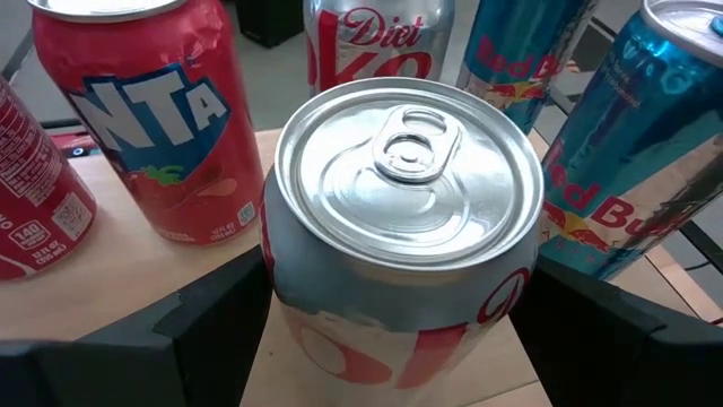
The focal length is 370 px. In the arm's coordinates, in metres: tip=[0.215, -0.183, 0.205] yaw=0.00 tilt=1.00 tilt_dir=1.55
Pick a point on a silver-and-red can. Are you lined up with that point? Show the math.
Silver-and-red can: pixel (402, 226)
Where the gripper would land if lowered straight down: (397, 265)
Gap right in the image ~ -0.003 m
Gap up in the image ~ -0.010 m (as if seen from straight overhead; perspective puts the point's pixel above the landing spot)
Image right, in the arm's axes = (cos(yaw), sin(yaw)) = (cos(0.00), sin(0.00)) = (1.000, 0.000)
Image up, in the arm's axes = (-sin(yaw), cos(yaw)) = (0.000, 1.000)
Move = gap right * image right + gap up * image up = -0.003 * (1.000, 0.000) + (-0.010) * (0.000, 1.000) = (-0.003, -0.010) m
Goal = tip + move = (0.215, -0.183) + (-0.003, -0.010) = (0.212, -0.193) m
Distance to move = sqrt((-0.003)**2 + (-0.010)**2) = 0.010 m
Lined up (within 0.02 m)? 0.010 < 0.02, so yes
